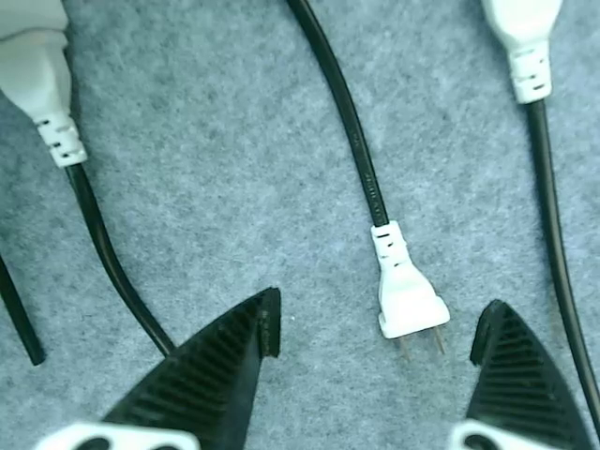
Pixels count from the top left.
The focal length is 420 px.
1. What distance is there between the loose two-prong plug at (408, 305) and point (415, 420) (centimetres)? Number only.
6.1
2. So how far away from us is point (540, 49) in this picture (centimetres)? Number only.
12.8
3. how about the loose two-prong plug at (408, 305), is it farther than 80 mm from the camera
yes
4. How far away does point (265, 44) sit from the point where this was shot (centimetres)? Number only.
13.6
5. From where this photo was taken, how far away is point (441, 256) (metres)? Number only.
0.154
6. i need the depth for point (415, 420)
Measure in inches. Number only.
7.0
